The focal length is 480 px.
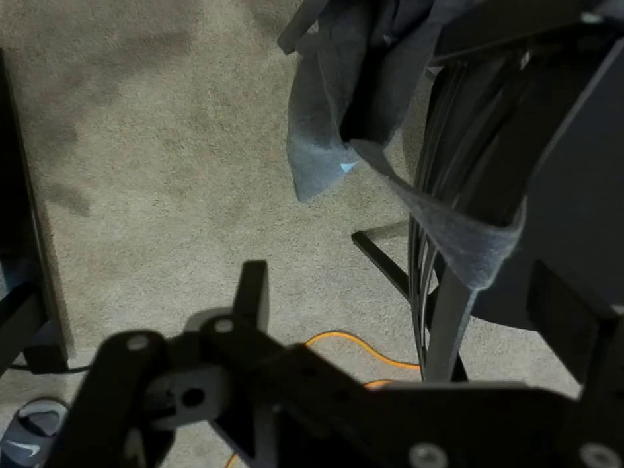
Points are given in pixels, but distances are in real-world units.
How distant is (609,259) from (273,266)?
2.212ft

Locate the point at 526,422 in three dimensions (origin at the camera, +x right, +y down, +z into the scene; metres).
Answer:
(0.039, 0.034, 0.088)

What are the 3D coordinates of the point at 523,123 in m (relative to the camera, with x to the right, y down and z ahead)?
(0.082, -0.043, 0.188)

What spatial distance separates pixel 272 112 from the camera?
100.0 centimetres

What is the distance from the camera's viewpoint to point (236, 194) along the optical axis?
1.047 metres

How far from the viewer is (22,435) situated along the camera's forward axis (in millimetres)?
1138

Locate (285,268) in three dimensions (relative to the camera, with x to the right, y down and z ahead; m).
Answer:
(-0.062, 0.080, 1.111)

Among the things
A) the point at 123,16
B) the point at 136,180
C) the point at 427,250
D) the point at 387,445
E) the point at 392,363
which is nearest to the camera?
the point at 387,445

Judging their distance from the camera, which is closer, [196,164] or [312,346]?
[196,164]

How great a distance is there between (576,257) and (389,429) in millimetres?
637

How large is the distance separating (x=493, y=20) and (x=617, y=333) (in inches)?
6.89

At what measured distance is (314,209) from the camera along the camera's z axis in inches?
42.15

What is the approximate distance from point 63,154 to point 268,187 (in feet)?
1.397

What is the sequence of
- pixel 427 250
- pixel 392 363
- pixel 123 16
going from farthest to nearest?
pixel 392 363 > pixel 123 16 > pixel 427 250

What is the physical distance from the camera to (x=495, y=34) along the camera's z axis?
0.746 feet

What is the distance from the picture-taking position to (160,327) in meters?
1.139

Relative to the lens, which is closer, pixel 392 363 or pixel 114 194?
pixel 114 194

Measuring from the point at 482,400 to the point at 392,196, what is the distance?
1024 mm

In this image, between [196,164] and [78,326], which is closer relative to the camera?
[196,164]

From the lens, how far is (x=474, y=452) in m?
0.081

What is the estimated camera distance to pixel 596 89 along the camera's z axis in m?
0.567

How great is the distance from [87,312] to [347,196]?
2.132ft

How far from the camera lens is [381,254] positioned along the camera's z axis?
98.3cm
